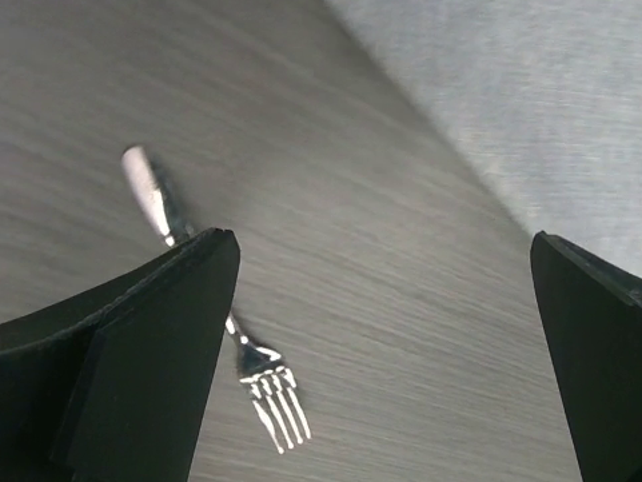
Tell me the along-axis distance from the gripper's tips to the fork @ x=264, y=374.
Around 12 mm forward.
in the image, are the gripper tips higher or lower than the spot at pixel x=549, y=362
In the image, the gripper tips appear higher than the spot at pixel x=549, y=362.
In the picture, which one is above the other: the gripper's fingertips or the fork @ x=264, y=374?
The gripper's fingertips appear above the fork @ x=264, y=374 in the picture.
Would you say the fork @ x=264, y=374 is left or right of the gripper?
Left, judging by the image.
